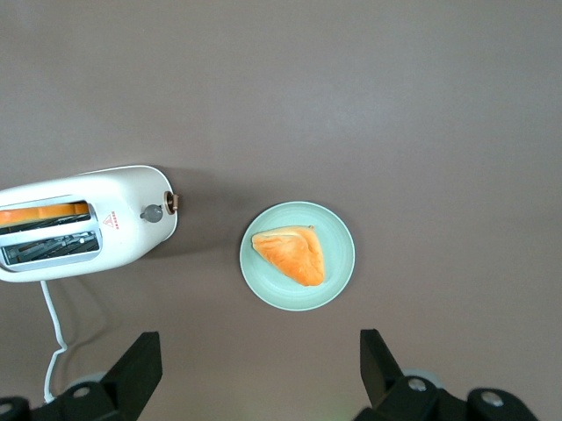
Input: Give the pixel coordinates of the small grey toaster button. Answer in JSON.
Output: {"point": [151, 213]}
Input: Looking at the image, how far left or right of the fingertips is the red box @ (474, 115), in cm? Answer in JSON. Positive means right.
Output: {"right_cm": null}
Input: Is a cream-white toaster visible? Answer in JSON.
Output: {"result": true}
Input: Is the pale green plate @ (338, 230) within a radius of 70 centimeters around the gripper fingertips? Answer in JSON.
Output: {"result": true}
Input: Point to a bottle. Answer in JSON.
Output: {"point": null}
